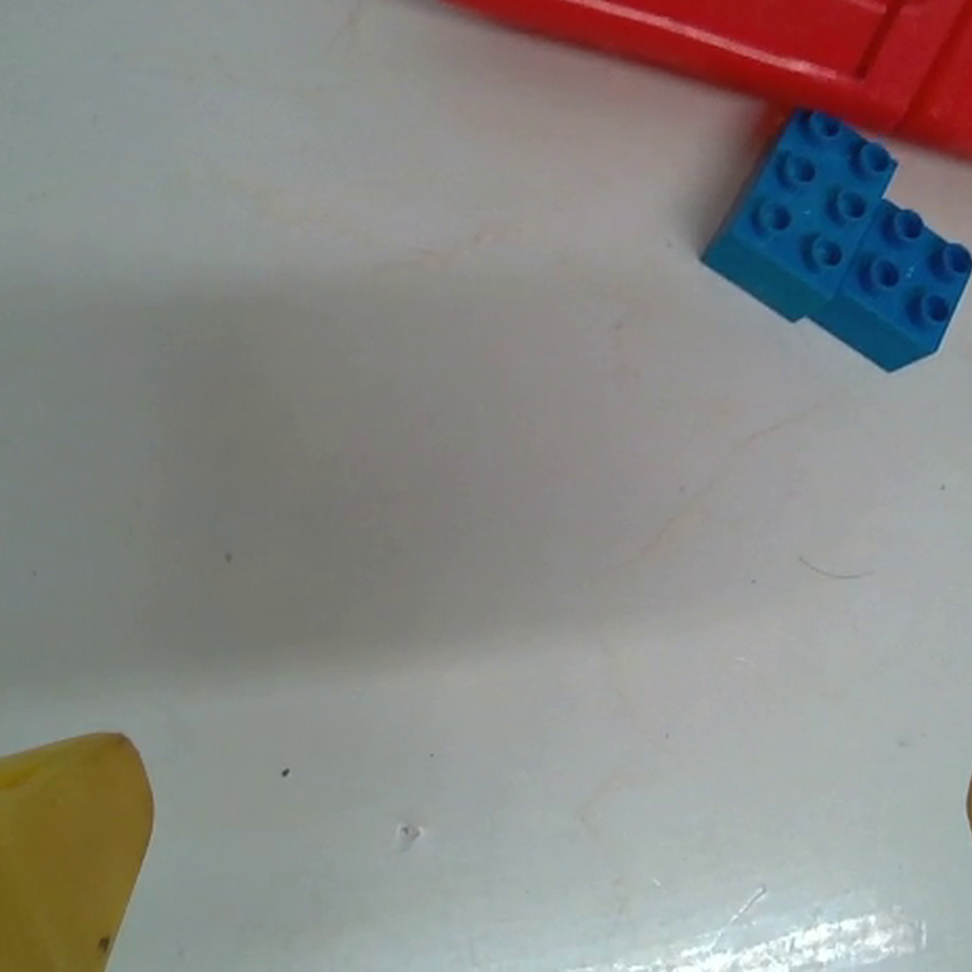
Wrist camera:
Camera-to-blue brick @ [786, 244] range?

~206 mm

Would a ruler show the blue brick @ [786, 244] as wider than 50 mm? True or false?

False

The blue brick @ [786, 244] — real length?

~50 mm

